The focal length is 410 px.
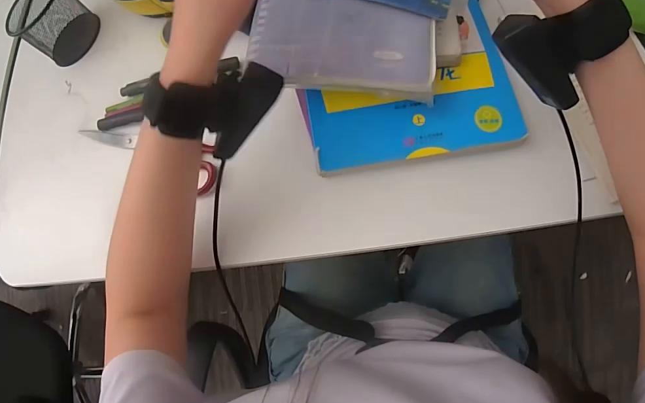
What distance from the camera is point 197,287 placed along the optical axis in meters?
1.023

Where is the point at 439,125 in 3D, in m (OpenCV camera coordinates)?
(0.096, -0.063, 0.320)

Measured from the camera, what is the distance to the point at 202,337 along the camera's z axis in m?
0.468

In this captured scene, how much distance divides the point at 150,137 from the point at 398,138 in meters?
0.191

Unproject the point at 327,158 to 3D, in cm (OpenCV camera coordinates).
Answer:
(0.4, -3.5, 32.9)

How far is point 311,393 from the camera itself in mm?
230

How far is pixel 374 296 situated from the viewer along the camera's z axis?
53.8 cm

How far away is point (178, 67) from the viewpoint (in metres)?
0.215

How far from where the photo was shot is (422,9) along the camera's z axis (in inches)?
10.99

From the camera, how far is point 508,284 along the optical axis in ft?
1.629

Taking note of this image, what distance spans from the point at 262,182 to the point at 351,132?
0.286ft

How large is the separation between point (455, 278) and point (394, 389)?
1.035 ft

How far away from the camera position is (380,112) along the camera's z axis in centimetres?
33.1

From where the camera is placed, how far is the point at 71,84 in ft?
1.332

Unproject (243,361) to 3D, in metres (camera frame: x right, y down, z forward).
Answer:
(-0.117, 0.235, 0.555)
